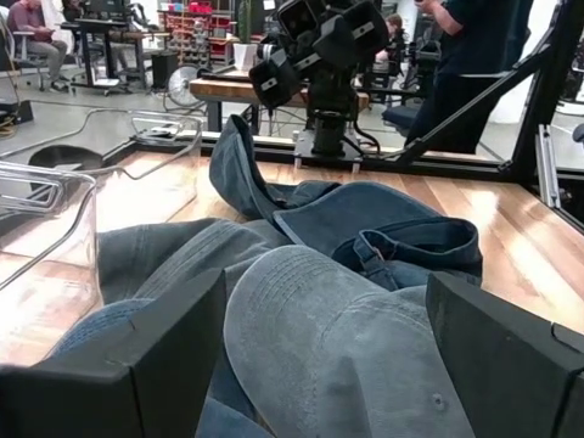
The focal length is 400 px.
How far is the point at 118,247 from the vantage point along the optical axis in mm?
342

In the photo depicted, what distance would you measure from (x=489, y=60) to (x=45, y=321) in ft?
8.228

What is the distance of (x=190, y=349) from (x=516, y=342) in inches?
2.42

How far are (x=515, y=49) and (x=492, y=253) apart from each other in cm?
226.8

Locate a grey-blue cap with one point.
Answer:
[332,341]

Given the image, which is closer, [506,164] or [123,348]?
[123,348]

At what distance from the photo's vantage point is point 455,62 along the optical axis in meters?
2.297

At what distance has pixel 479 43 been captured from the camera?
2199 mm

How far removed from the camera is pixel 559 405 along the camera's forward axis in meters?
0.060

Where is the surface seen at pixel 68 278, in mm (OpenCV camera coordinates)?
(-222, 59, 394)

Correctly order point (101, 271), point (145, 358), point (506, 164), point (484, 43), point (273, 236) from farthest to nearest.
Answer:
point (484, 43)
point (506, 164)
point (273, 236)
point (101, 271)
point (145, 358)

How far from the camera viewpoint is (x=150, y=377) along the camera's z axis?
6.2 centimetres

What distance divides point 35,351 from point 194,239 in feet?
0.493

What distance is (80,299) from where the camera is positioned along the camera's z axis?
0.364m

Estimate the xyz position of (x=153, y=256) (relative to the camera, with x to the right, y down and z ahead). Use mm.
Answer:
(-123, 33, 352)

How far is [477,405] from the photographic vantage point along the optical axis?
0.269 feet

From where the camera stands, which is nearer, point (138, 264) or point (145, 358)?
point (145, 358)

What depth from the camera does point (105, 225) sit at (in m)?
0.505
